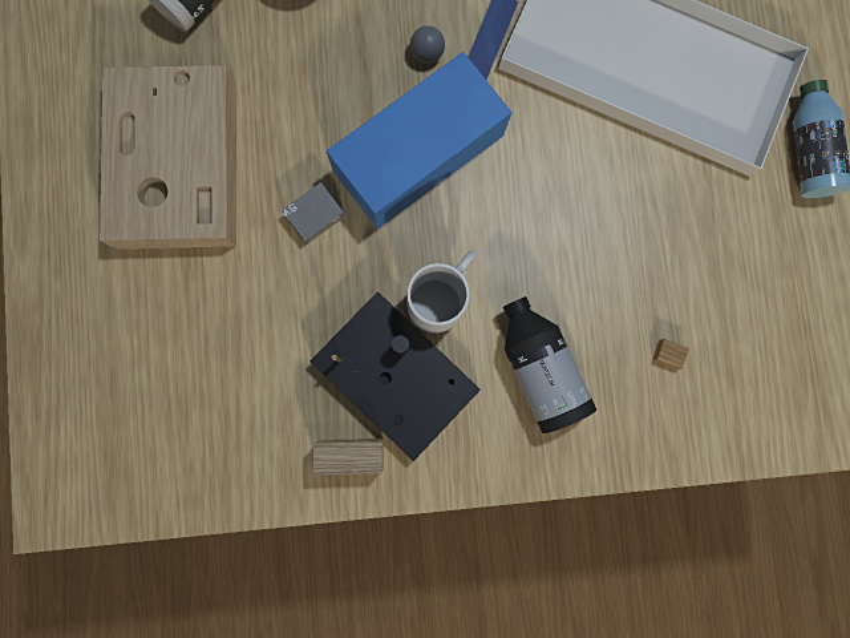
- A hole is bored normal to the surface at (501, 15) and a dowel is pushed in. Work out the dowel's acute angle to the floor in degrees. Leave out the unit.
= 90
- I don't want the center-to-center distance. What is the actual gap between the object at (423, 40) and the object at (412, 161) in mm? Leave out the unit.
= 30
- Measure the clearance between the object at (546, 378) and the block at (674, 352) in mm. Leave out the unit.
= 96
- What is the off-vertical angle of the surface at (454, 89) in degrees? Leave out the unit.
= 90
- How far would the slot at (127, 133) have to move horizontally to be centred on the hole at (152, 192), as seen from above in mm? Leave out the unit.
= 75
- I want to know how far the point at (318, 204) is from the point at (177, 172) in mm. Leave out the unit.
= 162
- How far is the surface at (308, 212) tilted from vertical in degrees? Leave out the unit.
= 90
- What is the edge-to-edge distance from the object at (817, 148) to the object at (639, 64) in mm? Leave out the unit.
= 8
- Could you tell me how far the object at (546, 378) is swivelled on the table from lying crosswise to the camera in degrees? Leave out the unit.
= 66
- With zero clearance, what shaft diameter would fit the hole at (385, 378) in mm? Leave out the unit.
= 14
